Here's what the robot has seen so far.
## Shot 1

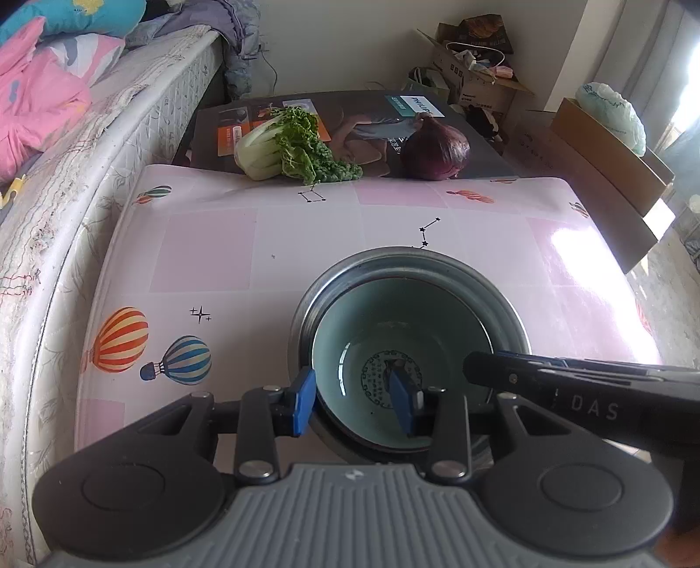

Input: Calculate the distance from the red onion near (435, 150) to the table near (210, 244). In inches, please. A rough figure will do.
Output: 12
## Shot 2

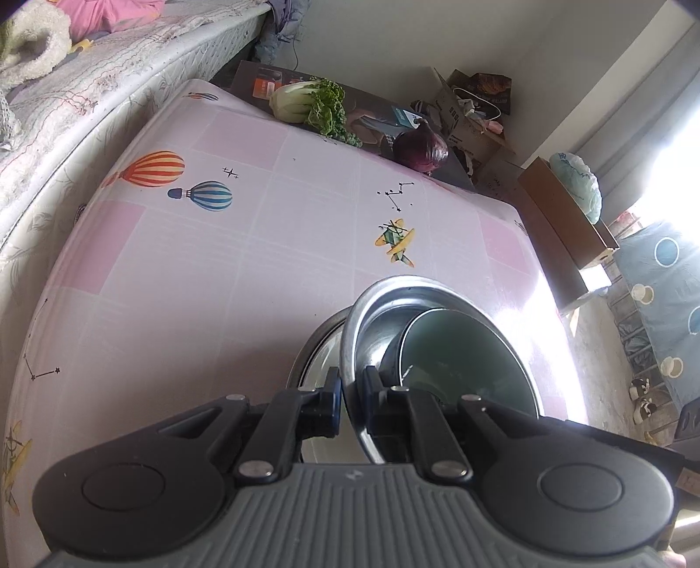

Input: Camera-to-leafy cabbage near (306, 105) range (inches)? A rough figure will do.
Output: 18
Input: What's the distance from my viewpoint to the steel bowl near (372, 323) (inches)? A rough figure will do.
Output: 7
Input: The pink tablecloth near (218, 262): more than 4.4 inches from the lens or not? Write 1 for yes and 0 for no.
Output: 1
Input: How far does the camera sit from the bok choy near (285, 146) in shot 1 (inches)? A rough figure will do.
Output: 14
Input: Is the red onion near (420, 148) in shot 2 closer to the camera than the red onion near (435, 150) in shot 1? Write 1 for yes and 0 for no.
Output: 0
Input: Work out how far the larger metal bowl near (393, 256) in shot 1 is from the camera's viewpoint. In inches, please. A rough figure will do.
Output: 8
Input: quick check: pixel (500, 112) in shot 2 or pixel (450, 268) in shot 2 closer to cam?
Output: pixel (450, 268) in shot 2
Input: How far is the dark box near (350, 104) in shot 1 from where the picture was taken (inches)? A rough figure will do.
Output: 22
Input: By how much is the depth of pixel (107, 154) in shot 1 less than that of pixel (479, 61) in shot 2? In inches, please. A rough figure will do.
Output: 38
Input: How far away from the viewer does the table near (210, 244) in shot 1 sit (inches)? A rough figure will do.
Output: 11
